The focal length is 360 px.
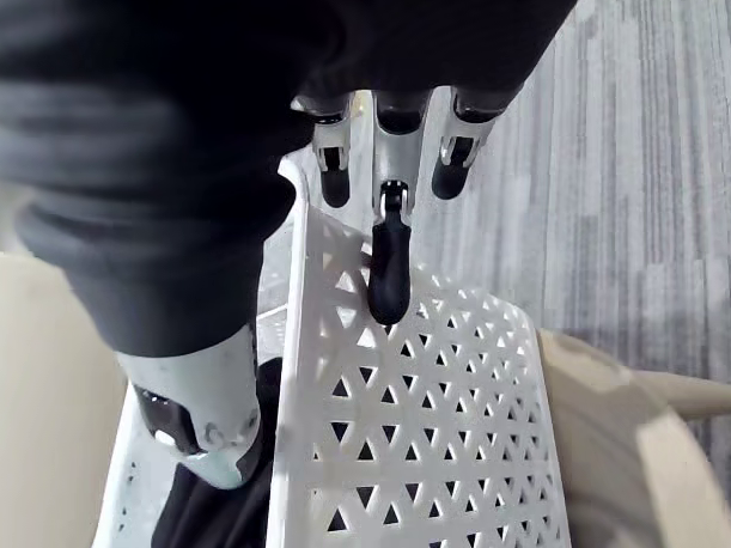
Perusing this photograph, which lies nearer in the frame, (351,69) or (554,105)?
(351,69)

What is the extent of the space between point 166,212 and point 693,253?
66.9 cm

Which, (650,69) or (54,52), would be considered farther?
(650,69)

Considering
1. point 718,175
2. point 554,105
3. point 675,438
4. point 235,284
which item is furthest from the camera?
point 554,105

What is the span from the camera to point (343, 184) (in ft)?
0.513

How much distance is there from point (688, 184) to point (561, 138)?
0.226 metres

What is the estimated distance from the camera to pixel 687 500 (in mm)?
146

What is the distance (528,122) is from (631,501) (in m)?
0.758

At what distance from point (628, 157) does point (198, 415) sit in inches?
29.19

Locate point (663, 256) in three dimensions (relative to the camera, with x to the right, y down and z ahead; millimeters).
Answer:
(428, -25, 538)

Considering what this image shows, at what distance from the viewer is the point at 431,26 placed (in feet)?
0.184

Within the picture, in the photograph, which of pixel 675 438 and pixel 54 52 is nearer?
pixel 54 52

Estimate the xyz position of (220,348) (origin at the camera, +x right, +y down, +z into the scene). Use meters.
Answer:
(-0.025, 0.013, 0.061)

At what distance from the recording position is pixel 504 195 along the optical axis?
0.764m

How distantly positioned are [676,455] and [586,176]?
1.998ft

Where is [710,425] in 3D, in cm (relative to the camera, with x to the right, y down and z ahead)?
(43.0, 18.9, 45.7)

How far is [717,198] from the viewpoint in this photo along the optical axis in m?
0.511

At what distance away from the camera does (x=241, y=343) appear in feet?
0.214

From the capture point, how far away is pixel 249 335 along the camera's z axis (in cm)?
6.8

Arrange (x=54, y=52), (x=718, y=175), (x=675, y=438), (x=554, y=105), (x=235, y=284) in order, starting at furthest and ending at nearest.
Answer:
(x=554, y=105) > (x=718, y=175) > (x=675, y=438) > (x=235, y=284) > (x=54, y=52)

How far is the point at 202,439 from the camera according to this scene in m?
0.069

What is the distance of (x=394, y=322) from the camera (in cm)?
13.2

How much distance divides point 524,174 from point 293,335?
29.54 inches
